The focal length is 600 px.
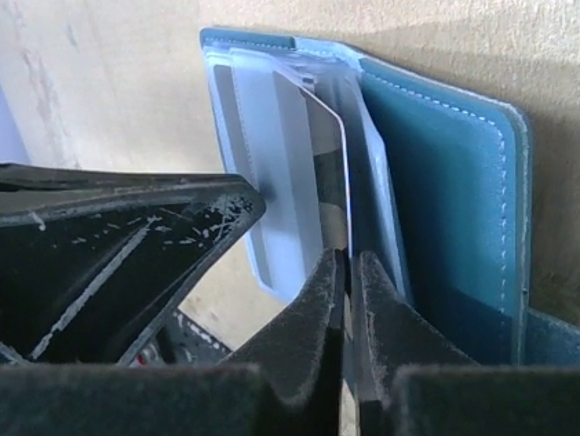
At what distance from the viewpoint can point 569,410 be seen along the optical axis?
3.1cm

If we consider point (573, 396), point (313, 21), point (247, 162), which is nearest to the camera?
point (573, 396)

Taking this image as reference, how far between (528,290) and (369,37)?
72 mm

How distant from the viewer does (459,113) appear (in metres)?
0.119

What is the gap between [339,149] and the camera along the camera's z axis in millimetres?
159

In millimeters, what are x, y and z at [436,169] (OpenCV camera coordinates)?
(34, -11, 135)

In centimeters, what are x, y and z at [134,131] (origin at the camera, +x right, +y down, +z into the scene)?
(-8.4, -4.8, 33.8)

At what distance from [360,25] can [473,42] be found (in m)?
0.036

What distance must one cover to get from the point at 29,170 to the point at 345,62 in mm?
106

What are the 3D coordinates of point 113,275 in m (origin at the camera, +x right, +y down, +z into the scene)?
(-0.052, 0.017, 0.187)

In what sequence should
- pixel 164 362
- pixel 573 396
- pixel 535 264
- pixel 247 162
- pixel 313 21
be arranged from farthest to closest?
pixel 164 362 > pixel 247 162 > pixel 313 21 > pixel 535 264 > pixel 573 396

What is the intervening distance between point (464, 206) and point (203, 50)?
128mm

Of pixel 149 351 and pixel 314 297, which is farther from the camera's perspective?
pixel 149 351

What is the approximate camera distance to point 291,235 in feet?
0.648

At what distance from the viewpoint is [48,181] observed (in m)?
0.188

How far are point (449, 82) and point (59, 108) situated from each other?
15.63 inches

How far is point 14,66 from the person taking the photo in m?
0.556

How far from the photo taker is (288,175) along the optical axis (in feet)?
0.616

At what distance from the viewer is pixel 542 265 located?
129 mm

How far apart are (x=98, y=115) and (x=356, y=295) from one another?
310 mm

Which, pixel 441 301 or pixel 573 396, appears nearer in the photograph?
pixel 573 396

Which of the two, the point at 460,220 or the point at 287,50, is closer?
the point at 460,220

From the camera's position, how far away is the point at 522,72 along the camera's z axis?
11.4 centimetres
